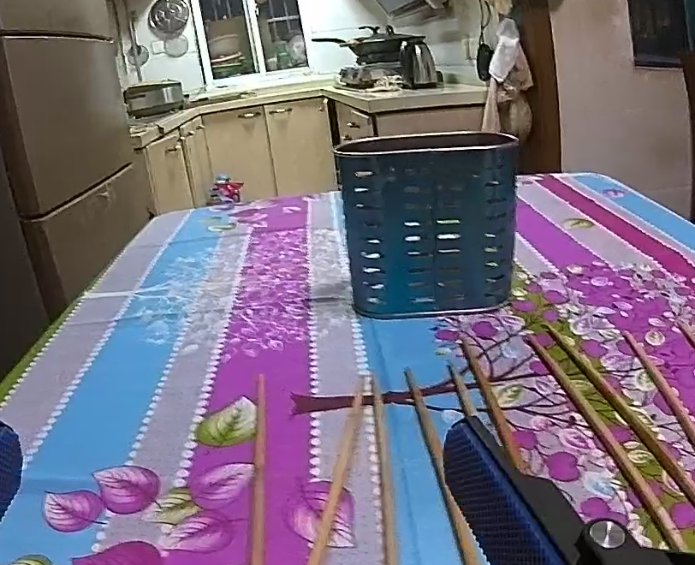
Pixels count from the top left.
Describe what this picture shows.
A gripper is held over a table where several wooden chopsticks lie in front of a blue slotted holder, with kitchen counters behind.

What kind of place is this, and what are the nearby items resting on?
It is a kitchen, and the items rest on a table with a colourful striped, floral cloth.

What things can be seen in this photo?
There are chopsticks, a perforated holder, a patterned tablecloth, a fridge, cabinets, a kettle, a pan and gripper jaws.

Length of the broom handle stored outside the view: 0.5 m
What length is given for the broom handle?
0.5 m

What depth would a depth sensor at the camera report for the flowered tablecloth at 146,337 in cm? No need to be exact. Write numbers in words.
Forty-five centimetres.

